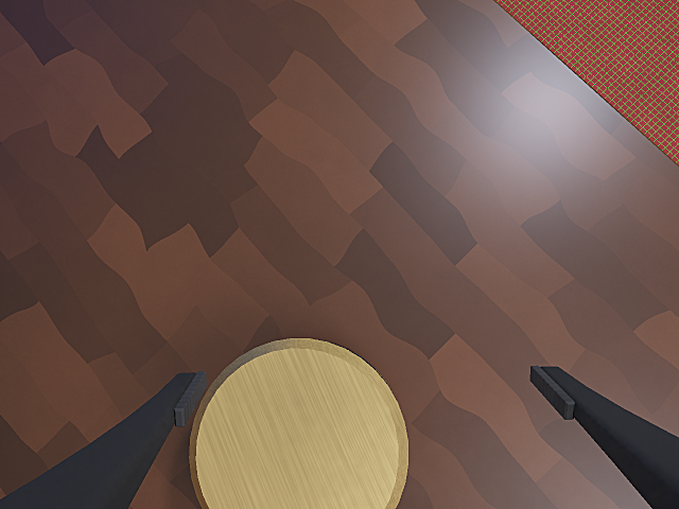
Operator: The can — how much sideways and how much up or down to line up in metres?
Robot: 0.023 metres to the left and 0.040 metres down
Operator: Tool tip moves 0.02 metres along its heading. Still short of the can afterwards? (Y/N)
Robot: Y
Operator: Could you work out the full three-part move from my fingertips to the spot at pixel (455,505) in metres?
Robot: 0.042 metres to the right, 0.084 metres down and 0.059 metres forward
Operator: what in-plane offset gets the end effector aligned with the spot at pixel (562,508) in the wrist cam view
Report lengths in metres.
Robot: 0.086 metres to the right and 0.083 metres down
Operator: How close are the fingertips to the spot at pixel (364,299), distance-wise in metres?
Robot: 0.092 metres
